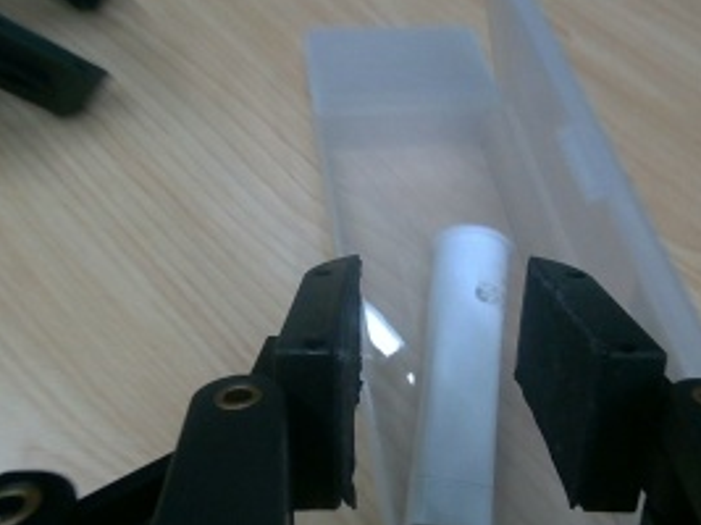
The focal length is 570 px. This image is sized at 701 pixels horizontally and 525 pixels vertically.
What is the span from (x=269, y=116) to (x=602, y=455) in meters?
0.194

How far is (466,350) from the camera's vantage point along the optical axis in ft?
0.548

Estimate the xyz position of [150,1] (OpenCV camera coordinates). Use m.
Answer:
(-0.091, -0.120, 0.271)

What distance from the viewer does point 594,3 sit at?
0.986 feet

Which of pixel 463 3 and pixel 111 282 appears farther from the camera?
pixel 463 3

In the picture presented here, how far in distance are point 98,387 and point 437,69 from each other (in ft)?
0.608

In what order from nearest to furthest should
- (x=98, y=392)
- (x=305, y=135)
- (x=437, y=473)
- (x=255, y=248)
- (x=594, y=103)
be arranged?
(x=437, y=473)
(x=98, y=392)
(x=255, y=248)
(x=305, y=135)
(x=594, y=103)

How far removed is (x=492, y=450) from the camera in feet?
0.502

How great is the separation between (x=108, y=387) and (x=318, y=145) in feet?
0.383

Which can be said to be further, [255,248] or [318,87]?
[318,87]

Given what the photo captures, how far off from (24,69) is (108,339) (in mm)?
100

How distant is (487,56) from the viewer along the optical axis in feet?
0.863

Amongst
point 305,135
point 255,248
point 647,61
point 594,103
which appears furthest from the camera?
point 647,61

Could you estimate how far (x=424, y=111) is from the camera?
0.241 meters

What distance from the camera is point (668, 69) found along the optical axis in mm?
275

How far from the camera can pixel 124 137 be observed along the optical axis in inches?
8.79

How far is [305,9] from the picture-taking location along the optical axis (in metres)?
0.277

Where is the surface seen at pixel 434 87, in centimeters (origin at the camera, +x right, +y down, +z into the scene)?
(3.7, -7.5, 24.7)

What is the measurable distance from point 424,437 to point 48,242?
0.452ft

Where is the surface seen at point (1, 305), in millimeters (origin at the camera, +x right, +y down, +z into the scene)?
(-107, 14, 182)

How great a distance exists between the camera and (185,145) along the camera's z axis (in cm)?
22.3
